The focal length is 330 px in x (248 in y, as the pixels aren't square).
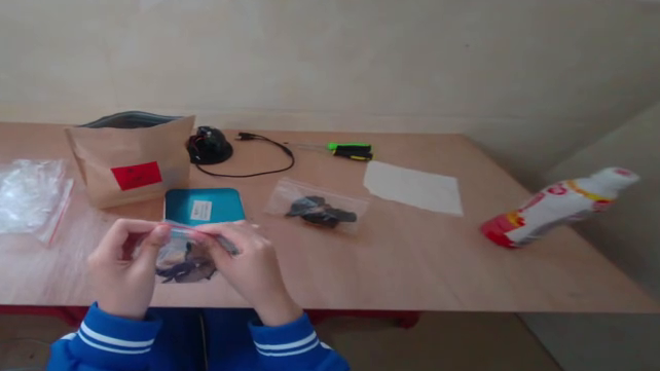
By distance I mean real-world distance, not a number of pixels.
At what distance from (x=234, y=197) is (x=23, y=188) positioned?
365mm

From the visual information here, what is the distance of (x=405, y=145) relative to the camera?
0.871 meters

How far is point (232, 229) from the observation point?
0.313m

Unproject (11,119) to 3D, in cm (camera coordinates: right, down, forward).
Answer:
(-68.2, -19.9, 53.3)

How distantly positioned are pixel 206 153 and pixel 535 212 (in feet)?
1.752

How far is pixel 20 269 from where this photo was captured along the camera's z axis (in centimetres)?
34.6

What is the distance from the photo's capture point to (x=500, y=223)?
0.664 meters

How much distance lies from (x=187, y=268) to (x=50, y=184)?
343 millimetres

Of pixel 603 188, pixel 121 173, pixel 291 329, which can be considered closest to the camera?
pixel 291 329

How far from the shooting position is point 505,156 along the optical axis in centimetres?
104.6

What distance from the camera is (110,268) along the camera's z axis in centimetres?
22.7

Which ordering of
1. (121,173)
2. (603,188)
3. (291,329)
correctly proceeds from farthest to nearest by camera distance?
1. (603,188)
2. (121,173)
3. (291,329)

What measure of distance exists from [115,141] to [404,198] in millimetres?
539

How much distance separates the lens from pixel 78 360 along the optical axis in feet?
0.669

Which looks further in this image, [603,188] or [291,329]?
[603,188]

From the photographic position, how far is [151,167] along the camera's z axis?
0.424 meters

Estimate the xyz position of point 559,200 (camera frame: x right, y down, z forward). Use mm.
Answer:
(283, 25, 589)

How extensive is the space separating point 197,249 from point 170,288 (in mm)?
156

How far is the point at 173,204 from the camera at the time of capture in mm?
510

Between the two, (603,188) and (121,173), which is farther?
(603,188)

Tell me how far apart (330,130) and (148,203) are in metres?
0.502

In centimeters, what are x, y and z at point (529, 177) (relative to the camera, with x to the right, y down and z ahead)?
(49.1, -3.2, 114.8)
